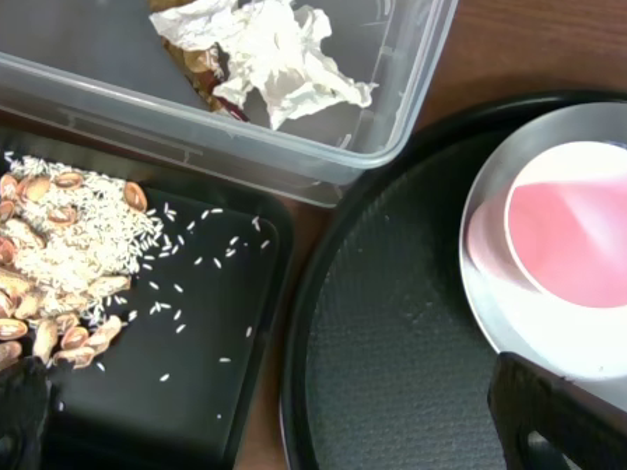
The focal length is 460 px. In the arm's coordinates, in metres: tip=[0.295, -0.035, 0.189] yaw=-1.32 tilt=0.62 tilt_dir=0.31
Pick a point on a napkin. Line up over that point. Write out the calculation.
Napkin: at (280, 51)
Spot straight below the gripper: (284, 325)
Error right in the image ~ -0.002 m
Error up in the image ~ 0.161 m
Image right, in the arm's axes = (cos(yaw), sin(yaw)) = (cos(-1.32), sin(-1.32)) = (0.248, -0.969)
Image up, in the arm's axes = (-sin(yaw), cos(yaw)) = (0.969, 0.248)
Move = error right * image right + error up * image up = -0.002 * (0.248, -0.969) + 0.161 * (0.969, 0.248) = (0.156, 0.042) m
Goal = tip + move = (0.295, -0.035) + (0.156, 0.042) = (0.451, 0.007) m
Length of the move = sqrt(0.156**2 + 0.042**2) = 0.162 m
Lined up before moving (within 0.02 m)? 0.162 >= 0.02, so no
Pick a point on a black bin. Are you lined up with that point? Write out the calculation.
Black bin: at (205, 374)
Spot straight below the gripper: (284, 325)
Error right in the image ~ -0.049 m
Error up in the image ~ -0.031 m
Image right, in the arm's axes = (cos(yaw), sin(yaw)) = (cos(-1.32), sin(-1.32)) = (0.248, -0.969)
Image up, in the arm's axes = (-sin(yaw), cos(yaw)) = (0.969, 0.248)
Move = error right * image right + error up * image up = -0.049 * (0.248, -0.969) + (-0.031) * (0.969, 0.248) = (-0.042, 0.040) m
Goal = tip + move = (0.295, -0.035) + (-0.042, 0.040) = (0.253, 0.005) m
Length of the move = sqrt((-0.042)**2 + 0.040**2) = 0.058 m
Lined up (within 0.02 m)? 0.058 >= 0.02, so no
